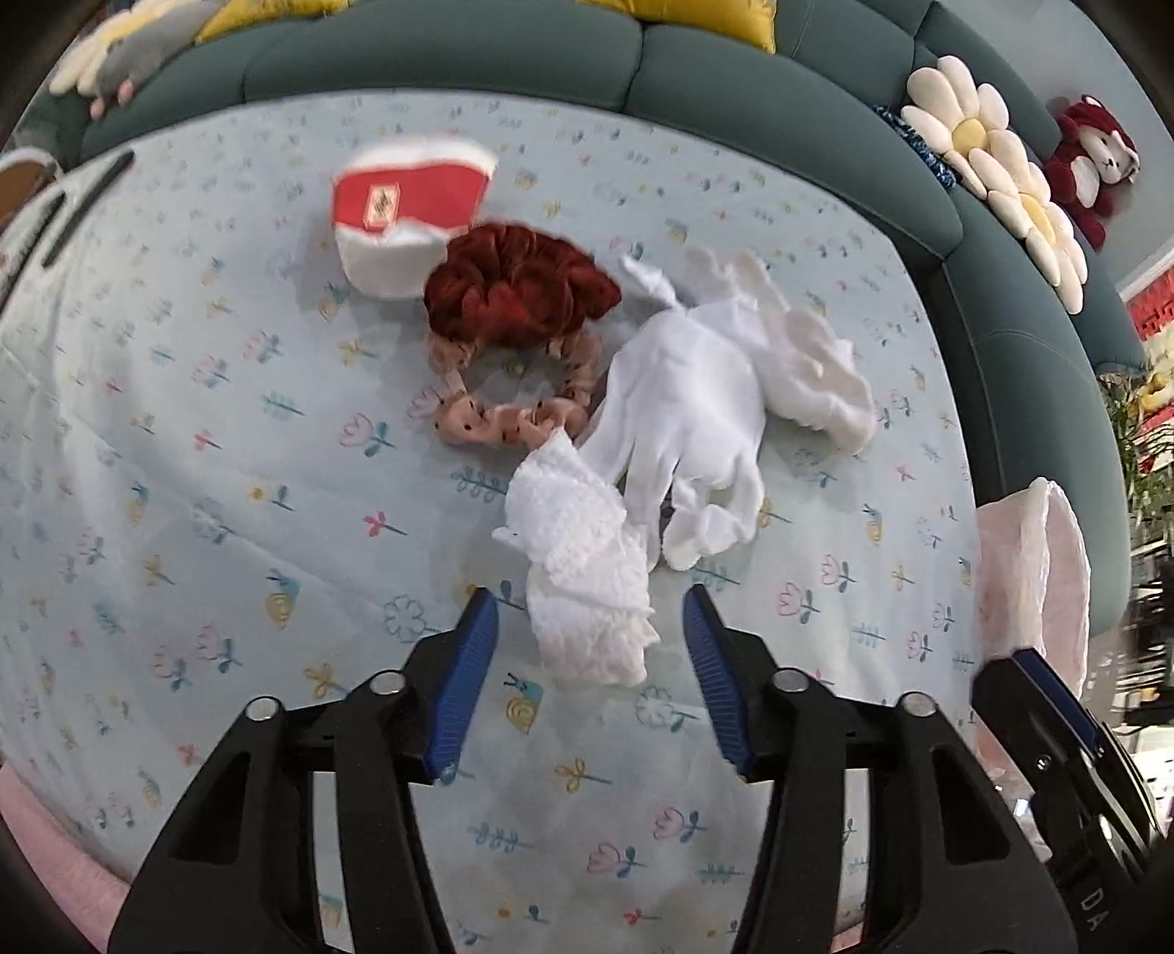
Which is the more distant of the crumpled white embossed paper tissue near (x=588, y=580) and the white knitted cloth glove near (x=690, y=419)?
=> the white knitted cloth glove
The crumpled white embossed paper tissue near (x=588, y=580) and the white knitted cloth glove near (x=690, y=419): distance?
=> ~7.1cm
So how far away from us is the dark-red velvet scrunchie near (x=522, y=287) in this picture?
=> ~15.0cm
